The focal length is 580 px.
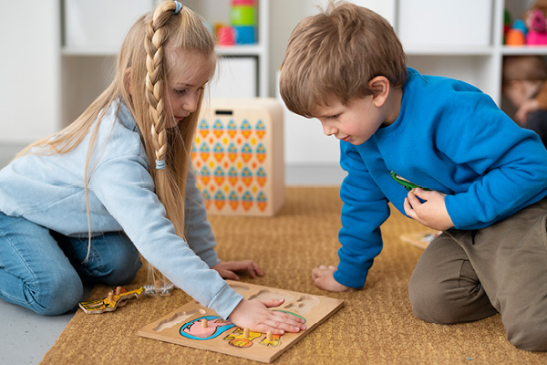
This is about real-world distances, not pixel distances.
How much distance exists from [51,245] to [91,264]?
8 centimetres

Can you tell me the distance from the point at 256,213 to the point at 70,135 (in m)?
0.71

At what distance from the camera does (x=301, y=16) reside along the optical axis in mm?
2422

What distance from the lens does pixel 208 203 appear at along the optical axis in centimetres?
164

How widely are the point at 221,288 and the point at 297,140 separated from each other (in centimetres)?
133

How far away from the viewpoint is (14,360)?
2.61 feet

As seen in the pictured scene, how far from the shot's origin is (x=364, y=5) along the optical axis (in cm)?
217

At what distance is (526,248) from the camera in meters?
0.85

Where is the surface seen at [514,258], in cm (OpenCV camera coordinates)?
(35, 11, 84)

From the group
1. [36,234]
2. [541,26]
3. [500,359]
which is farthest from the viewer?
[541,26]

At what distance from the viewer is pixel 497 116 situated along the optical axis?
0.82 metres

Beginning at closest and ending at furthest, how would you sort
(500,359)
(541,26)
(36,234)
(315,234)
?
(500,359)
(36,234)
(315,234)
(541,26)

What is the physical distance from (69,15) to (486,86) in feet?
5.24

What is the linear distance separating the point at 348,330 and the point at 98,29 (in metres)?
1.71

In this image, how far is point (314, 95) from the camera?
2.64 ft

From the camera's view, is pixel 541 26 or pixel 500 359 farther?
pixel 541 26

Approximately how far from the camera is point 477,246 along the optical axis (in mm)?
913

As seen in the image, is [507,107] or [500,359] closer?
[500,359]

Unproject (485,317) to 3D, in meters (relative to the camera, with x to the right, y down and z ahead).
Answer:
(0.34, 0.21, 0.93)

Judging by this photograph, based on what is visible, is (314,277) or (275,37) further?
(275,37)

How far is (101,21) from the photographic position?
7.14 ft

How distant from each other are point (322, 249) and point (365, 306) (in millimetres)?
325

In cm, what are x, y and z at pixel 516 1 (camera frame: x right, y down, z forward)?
(97, -72, 232)
